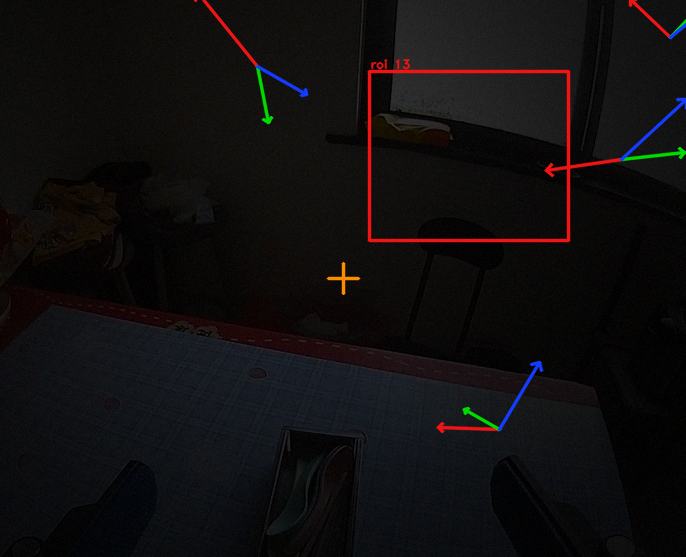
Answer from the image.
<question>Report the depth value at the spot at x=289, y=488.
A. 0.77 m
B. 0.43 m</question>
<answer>B</answer>
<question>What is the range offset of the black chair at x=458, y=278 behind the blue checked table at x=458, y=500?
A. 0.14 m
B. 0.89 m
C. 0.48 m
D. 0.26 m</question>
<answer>B</answer>
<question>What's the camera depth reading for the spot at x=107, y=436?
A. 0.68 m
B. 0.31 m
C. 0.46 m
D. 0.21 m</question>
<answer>C</answer>
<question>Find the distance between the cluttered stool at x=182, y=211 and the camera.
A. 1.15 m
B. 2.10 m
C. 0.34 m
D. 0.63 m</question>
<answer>A</answer>
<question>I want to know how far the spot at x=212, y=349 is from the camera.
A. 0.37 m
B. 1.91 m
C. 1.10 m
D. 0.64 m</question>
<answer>D</answer>
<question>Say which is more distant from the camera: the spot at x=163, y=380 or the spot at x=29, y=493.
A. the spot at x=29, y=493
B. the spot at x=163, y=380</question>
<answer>B</answer>
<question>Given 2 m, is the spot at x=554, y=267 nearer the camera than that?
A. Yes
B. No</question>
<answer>A</answer>
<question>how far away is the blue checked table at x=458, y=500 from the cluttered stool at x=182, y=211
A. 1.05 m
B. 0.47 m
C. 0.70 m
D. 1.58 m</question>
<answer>A</answer>
